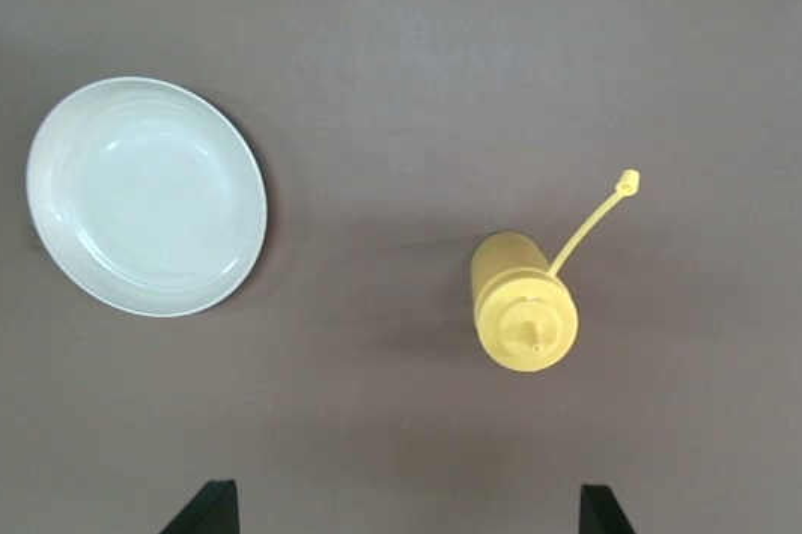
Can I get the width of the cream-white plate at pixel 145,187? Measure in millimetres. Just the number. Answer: 200
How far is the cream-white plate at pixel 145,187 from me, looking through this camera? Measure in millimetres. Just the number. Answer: 497
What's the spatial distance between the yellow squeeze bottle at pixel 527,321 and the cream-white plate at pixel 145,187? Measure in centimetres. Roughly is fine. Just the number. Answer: 36
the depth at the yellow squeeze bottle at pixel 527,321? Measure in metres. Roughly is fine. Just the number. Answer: 0.36
